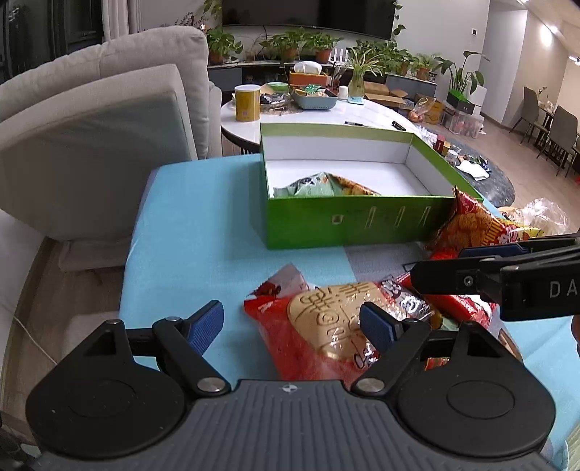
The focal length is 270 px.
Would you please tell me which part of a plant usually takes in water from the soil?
The roots usually take in water from the soil.
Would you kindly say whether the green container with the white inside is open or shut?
Open
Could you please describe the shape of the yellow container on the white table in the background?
It is shaped like an upright cylinder.
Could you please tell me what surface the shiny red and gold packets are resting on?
A light blue tabletop
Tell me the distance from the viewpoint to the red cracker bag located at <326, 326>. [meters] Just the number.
0.16
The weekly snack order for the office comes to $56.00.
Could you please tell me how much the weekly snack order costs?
$56.00
